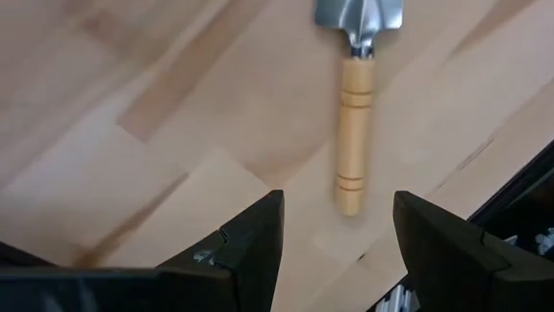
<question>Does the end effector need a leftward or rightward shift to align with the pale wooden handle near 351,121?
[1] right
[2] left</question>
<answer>[1] right</answer>
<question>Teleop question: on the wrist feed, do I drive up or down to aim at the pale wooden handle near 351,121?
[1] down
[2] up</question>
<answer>[2] up</answer>
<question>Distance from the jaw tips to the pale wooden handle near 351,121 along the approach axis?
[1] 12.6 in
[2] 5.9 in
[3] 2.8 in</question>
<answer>[3] 2.8 in</answer>
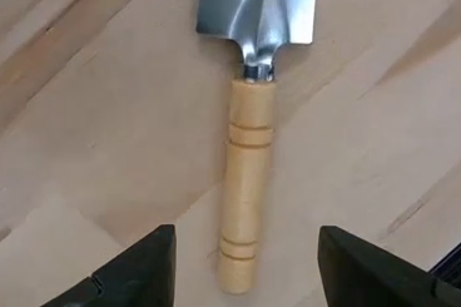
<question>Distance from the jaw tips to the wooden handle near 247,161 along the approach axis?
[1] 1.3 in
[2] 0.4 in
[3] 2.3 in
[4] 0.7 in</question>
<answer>[3] 2.3 in</answer>
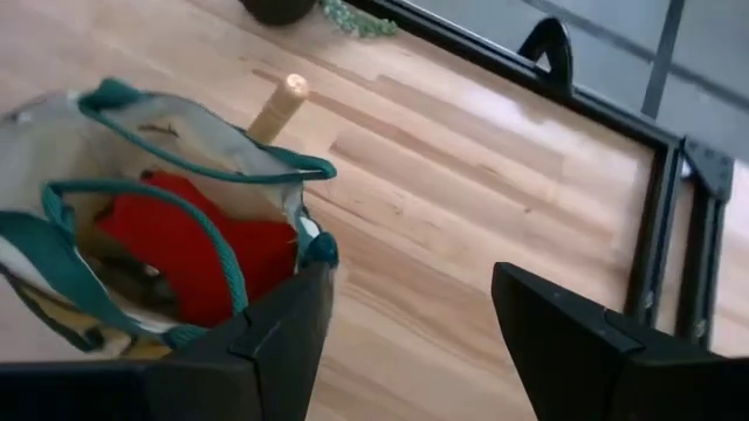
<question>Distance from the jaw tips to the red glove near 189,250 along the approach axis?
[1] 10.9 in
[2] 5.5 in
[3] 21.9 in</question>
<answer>[2] 5.5 in</answer>
